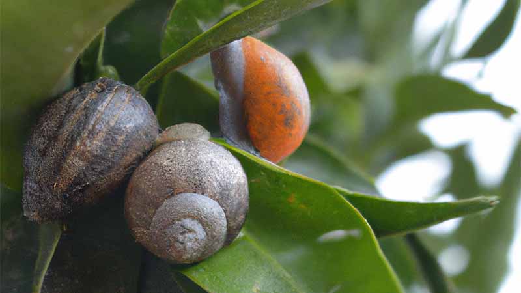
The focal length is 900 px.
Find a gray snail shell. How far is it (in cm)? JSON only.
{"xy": [84, 148], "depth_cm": 13.8}
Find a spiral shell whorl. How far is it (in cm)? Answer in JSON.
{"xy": [174, 203], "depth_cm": 13.7}
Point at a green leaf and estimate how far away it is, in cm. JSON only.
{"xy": [411, 212], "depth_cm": 15.2}
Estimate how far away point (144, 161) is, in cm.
14.1
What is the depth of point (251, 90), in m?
0.154
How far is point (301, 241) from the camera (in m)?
0.147
